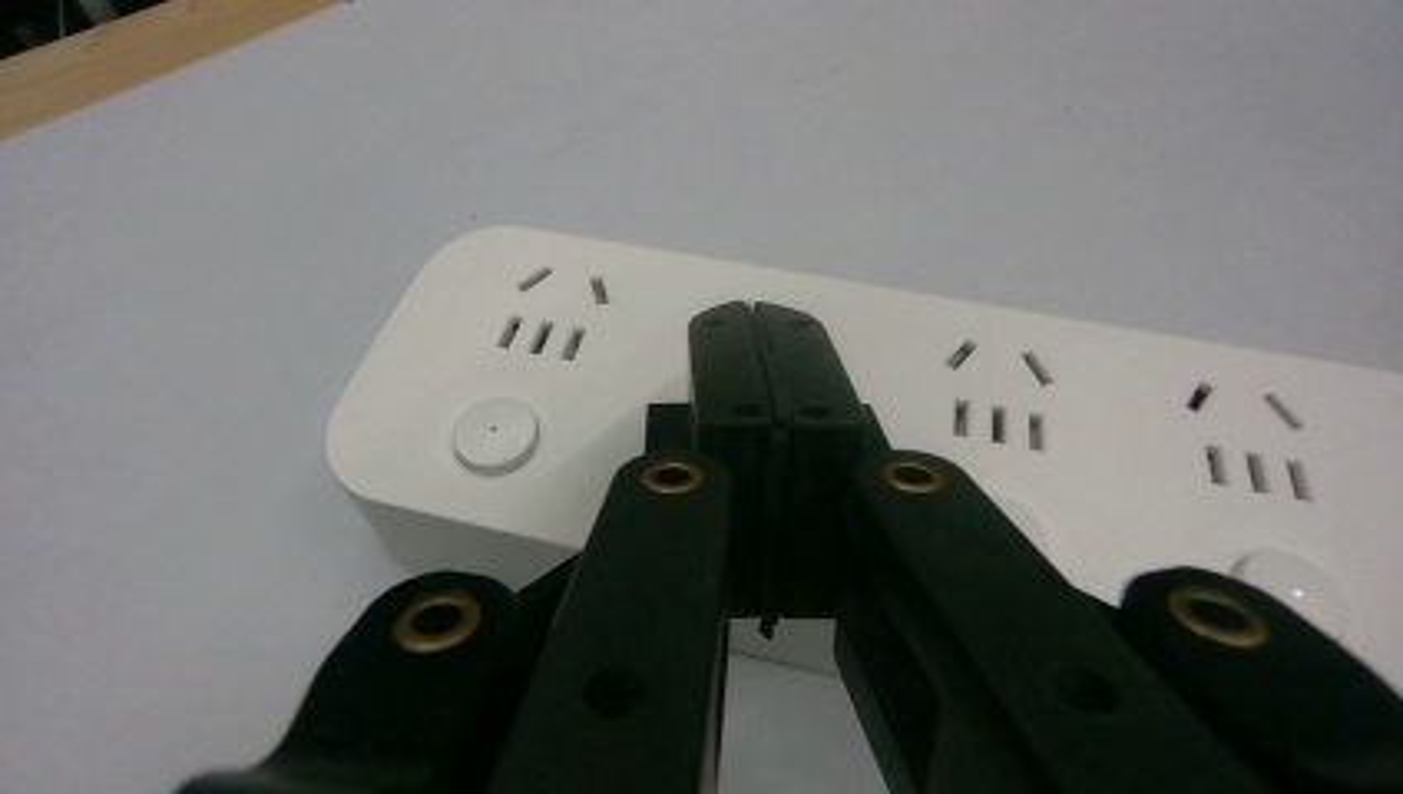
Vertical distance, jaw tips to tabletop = 43 mm
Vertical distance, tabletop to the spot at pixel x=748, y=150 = 0 mm
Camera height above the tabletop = 136 mm
